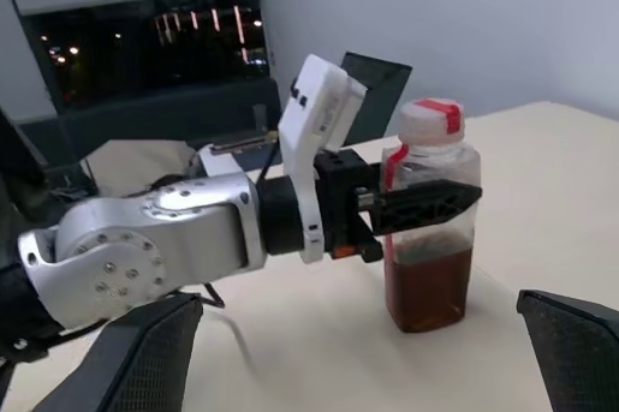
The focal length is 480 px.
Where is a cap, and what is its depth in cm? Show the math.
Position in the image: (430, 121)
Edge pixels: (399, 122), (463, 122)
Span in the image = 463 − 399 = 64 px
Real span ≈ 3.9 cm
Distance from the camera = focal length × real span / span in the image = 480 × 3.9 / 64 = 29.2 cm
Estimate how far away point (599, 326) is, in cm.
7.6
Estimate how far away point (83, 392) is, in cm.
6.3
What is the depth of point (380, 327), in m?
0.361
